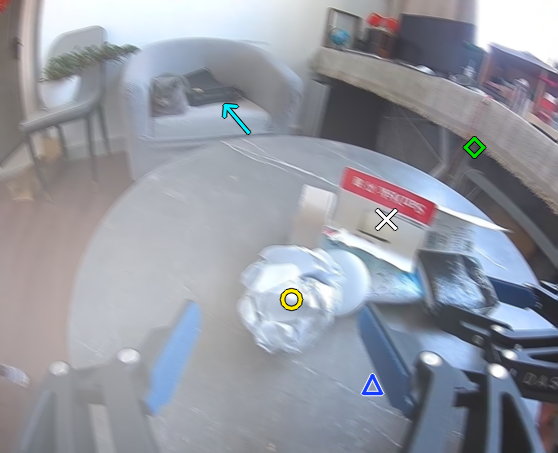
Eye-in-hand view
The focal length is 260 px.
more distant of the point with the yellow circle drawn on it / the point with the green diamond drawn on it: the point with the green diamond drawn on it
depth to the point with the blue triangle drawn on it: 11.7 centimeters
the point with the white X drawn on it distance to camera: 18.5 centimeters
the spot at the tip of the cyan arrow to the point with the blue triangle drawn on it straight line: 111.5 centimeters
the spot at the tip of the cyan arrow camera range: 101.0 centimeters
